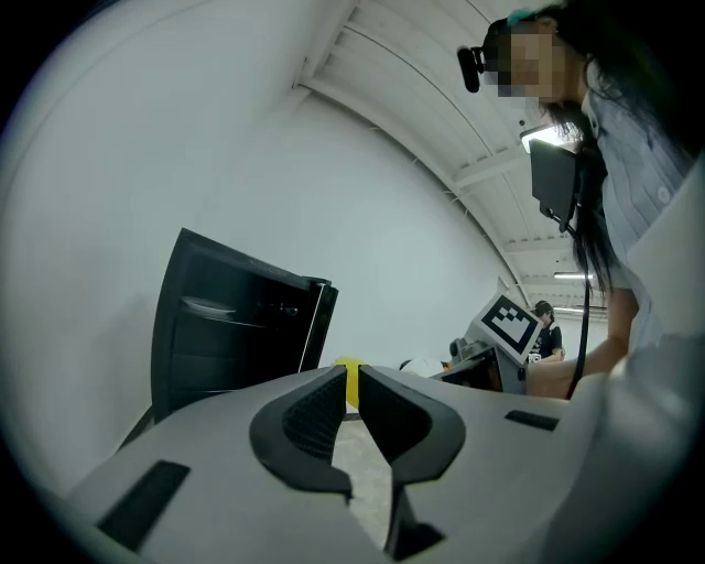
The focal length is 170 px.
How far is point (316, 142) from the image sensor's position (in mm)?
1108

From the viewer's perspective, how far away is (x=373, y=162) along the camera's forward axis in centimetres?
135.2

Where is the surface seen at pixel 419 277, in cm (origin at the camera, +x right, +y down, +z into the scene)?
(65.2, -4.8, 157.3)

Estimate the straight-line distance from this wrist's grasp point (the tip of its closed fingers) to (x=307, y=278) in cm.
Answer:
41.1

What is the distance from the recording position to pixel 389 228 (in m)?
1.410

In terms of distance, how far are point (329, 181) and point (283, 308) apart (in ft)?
3.617

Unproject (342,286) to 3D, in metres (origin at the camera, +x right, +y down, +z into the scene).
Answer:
(-0.080, 0.037, 1.214)

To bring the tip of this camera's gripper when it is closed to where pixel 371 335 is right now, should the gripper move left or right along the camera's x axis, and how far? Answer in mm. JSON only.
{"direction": "right", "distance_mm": 148}

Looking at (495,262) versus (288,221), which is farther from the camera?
(495,262)

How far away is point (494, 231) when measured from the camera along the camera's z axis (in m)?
2.234

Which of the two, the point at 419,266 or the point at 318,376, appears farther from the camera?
the point at 419,266

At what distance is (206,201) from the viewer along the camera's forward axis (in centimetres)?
77.7

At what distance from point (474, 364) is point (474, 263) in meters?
2.641

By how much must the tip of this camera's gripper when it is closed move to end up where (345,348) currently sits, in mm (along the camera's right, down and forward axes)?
(-66, 460, 1115)

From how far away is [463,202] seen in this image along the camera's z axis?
186.0cm

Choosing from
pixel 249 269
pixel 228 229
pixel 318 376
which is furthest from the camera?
pixel 228 229

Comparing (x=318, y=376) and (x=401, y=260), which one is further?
(x=401, y=260)

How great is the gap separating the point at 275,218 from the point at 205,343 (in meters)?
0.832

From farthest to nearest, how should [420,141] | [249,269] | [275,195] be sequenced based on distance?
1. [420,141]
2. [275,195]
3. [249,269]

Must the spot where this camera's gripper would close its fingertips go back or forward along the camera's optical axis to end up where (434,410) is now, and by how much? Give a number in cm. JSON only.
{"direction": "back", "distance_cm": 5.8}

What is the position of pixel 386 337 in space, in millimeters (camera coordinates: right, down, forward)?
(289, 486, 1393)

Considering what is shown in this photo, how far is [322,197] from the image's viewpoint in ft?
3.741

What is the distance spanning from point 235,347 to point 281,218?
0.824m

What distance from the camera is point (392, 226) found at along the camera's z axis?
56.16 inches

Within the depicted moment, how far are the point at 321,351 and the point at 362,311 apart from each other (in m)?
0.847

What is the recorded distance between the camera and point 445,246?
1789 millimetres

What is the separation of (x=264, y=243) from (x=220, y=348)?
679 mm
